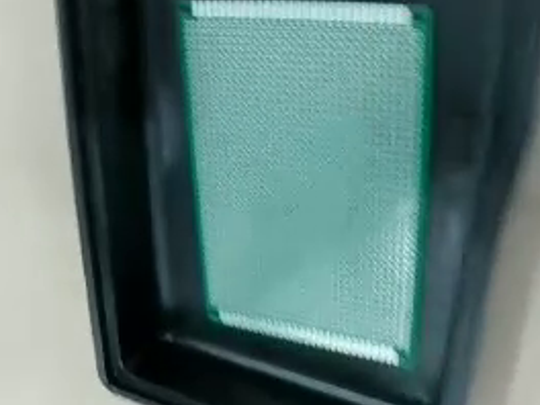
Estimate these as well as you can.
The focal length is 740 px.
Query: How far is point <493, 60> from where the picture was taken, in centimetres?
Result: 18.6 cm.
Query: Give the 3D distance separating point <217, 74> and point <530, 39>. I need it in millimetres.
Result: 105 mm.
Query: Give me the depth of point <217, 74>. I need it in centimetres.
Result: 22.9 cm.
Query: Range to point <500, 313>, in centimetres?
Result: 22.0 cm.
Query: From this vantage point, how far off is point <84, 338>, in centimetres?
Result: 31.8 cm.
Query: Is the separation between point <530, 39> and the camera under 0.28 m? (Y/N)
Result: Y.
